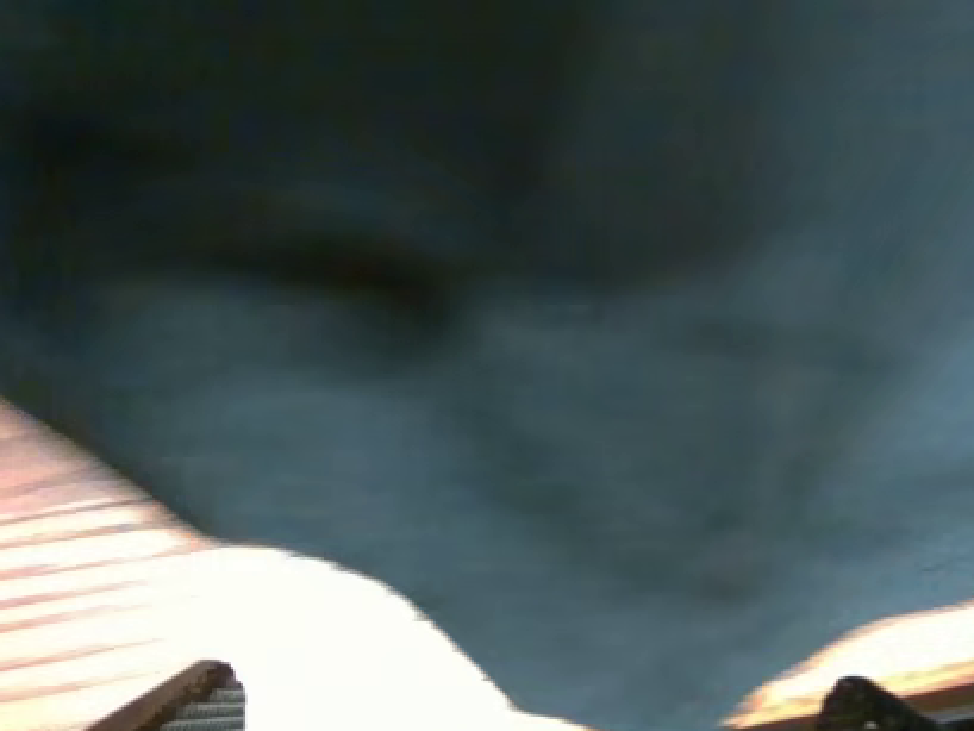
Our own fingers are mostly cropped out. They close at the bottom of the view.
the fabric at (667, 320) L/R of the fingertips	right
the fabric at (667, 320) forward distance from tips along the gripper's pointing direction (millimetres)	16
